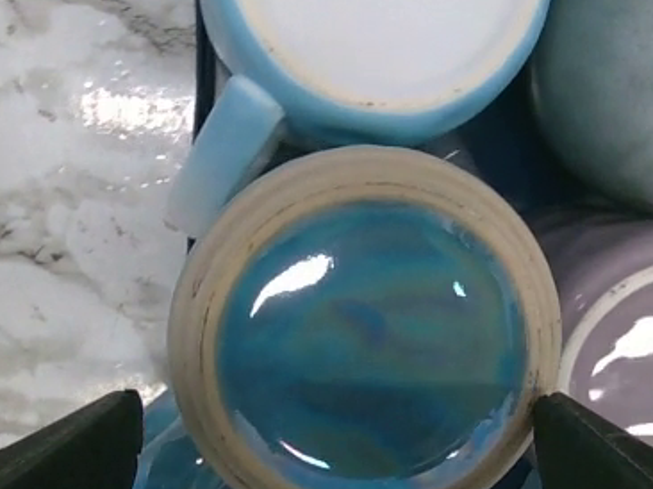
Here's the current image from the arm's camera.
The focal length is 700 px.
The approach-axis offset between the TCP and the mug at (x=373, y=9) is 6.8 cm.
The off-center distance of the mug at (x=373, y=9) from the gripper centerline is 0.8 cm to the right.
